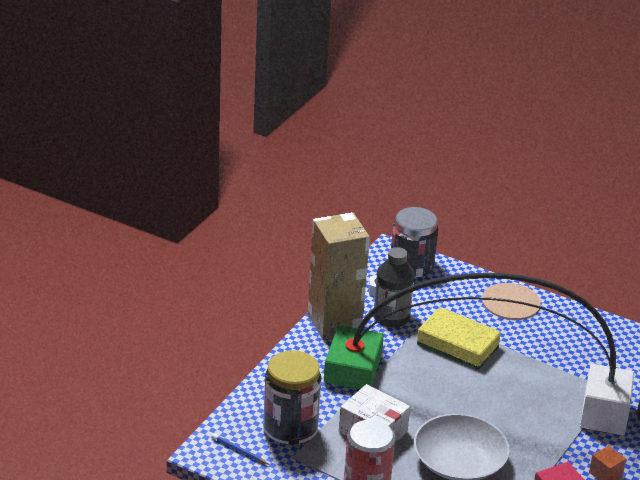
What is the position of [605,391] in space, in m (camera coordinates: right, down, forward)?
(0.425, 0.225, 2.387)

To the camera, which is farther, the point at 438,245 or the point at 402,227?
the point at 438,245

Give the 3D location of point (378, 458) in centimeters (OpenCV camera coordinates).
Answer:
(7.9, 29.7, 218.1)

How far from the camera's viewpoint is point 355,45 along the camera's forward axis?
191.70 inches

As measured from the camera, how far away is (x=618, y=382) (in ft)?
7.895

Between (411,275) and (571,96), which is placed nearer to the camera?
(411,275)

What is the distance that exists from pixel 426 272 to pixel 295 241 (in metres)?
1.315

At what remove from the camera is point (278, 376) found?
7.516 ft

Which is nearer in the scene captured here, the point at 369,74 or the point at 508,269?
the point at 508,269

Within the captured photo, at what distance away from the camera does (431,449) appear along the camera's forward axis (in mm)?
2348

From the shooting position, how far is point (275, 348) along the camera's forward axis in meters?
2.538

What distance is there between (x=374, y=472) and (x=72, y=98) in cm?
194.5

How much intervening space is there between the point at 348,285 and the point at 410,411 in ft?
0.747

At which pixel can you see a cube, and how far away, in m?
(607,464), 2.303 m

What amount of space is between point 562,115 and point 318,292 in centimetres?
220.2

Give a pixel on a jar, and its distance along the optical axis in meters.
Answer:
(292, 397), 2.293 meters

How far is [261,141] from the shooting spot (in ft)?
14.382

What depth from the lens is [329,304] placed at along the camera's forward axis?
8.281 ft

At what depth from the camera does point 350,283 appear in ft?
8.252
